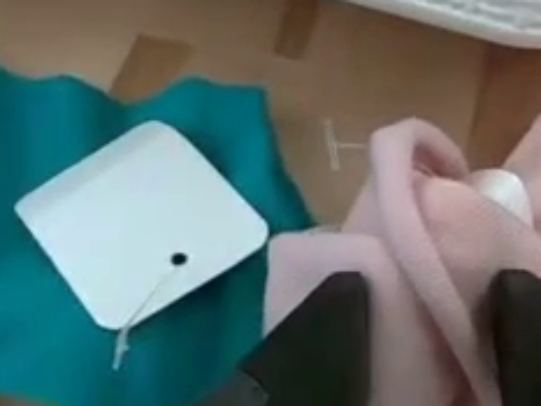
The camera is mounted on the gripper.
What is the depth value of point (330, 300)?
about 0.093 m
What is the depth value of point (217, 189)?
about 0.149 m
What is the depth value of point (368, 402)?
about 0.107 m
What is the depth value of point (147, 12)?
about 0.202 m
